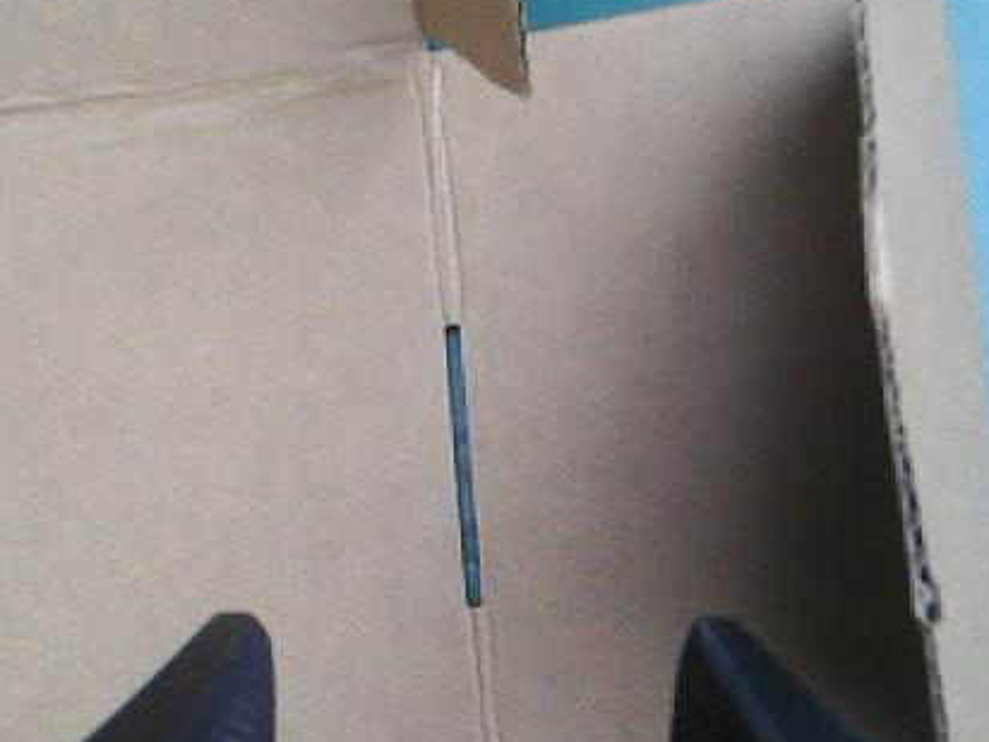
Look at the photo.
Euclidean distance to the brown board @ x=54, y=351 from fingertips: 17.8 centimetres
